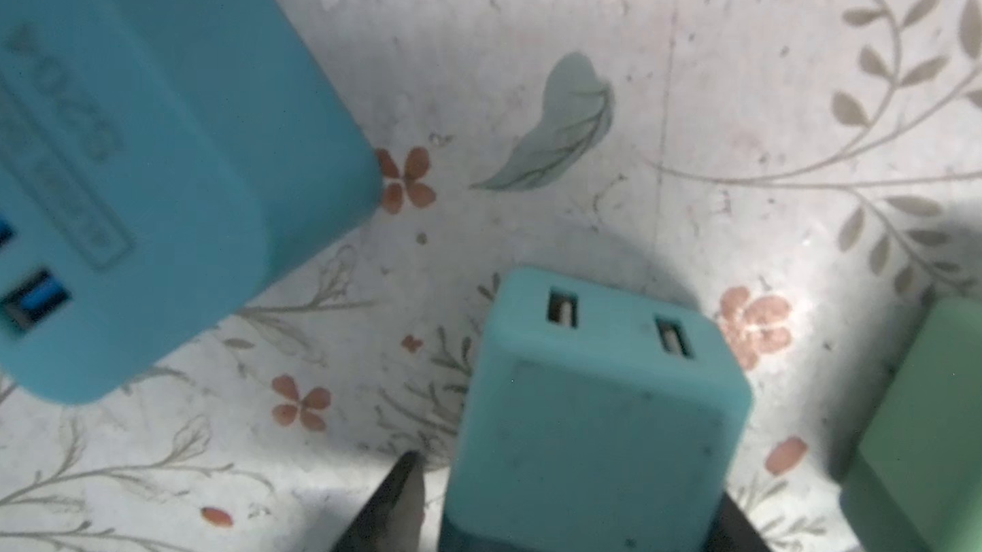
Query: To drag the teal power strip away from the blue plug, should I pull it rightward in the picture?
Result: no
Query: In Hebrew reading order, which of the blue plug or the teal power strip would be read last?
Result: the teal power strip
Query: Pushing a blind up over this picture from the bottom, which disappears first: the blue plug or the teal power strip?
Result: the blue plug
